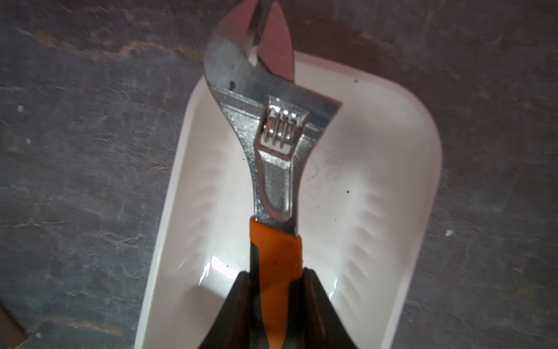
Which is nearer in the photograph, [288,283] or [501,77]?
[288,283]

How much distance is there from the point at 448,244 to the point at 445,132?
0.10 m

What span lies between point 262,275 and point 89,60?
0.23 meters

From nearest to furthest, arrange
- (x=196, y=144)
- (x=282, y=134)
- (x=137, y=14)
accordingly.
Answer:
(x=282, y=134) → (x=196, y=144) → (x=137, y=14)

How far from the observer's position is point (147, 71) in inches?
7.03

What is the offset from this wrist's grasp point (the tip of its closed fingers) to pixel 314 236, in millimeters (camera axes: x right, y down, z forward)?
(36, 6, 92)

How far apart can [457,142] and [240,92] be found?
0.21 m

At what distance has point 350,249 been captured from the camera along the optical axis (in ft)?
0.60

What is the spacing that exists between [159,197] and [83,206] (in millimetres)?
73

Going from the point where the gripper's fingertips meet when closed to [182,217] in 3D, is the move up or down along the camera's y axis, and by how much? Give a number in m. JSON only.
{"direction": "up", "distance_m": 0.021}

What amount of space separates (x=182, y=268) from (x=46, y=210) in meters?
0.14

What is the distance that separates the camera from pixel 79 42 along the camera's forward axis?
17.7 centimetres

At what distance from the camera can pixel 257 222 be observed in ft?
0.29

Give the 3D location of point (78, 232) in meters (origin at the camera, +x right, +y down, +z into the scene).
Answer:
(-0.189, 0.054, 0.188)

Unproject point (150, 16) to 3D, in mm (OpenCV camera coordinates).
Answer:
(-112, -130, 175)

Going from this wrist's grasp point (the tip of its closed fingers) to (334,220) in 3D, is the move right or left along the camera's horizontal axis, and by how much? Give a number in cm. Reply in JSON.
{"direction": "right", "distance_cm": 5.5}

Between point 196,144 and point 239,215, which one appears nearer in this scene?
point 196,144

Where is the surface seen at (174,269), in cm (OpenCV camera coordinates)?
(-8.2, 7.3, 15.9)

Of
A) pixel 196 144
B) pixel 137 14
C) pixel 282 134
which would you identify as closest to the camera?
pixel 282 134

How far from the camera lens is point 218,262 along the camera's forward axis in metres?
0.19

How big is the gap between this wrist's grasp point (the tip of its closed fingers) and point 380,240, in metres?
0.10

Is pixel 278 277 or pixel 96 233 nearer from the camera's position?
pixel 278 277

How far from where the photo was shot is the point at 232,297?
7.6 cm

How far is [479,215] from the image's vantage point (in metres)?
0.19

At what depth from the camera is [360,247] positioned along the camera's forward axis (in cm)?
17.5

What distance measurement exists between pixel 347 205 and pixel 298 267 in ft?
0.38

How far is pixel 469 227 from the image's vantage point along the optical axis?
18.9 cm
